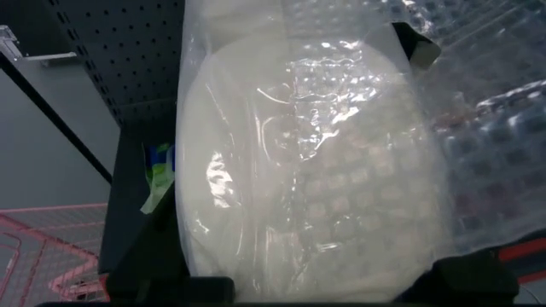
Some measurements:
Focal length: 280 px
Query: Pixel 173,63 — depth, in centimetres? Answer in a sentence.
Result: Relative to the camera, pixel 173,63 sits at a depth of 46.7 centimetres.
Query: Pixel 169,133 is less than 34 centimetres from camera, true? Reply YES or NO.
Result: NO
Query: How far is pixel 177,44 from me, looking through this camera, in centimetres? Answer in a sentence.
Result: In camera coordinates, pixel 177,44 has a depth of 44.6 centimetres.
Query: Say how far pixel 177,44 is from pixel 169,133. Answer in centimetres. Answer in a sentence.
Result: Pixel 177,44 and pixel 169,133 are 15.3 centimetres apart.
